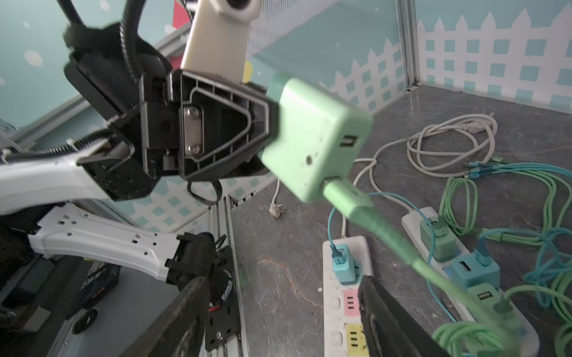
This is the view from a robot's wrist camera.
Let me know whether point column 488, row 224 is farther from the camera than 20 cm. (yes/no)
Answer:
Yes.
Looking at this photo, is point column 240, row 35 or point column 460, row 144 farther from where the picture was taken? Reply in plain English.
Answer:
Point column 460, row 144, I'd say.
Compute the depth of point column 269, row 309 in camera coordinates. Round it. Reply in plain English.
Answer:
About 40 cm from the camera.
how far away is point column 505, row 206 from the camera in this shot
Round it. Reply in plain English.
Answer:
Depth: 34 cm.
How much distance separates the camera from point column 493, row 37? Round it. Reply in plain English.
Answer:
47 cm or so.
